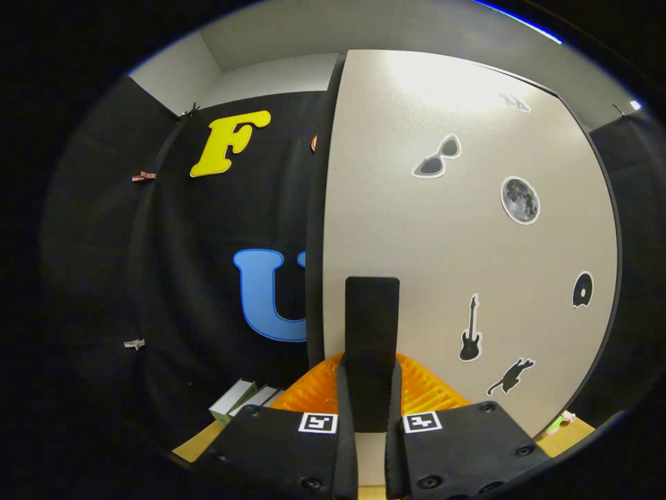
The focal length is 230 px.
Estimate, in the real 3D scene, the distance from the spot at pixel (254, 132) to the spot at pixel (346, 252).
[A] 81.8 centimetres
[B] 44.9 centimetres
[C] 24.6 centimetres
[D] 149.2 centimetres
A

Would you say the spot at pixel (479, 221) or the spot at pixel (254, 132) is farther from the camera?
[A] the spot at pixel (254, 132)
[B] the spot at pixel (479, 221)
A

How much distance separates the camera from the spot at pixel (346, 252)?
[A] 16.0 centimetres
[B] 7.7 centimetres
A

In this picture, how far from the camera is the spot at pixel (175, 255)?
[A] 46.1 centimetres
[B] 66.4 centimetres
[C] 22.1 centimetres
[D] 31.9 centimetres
B

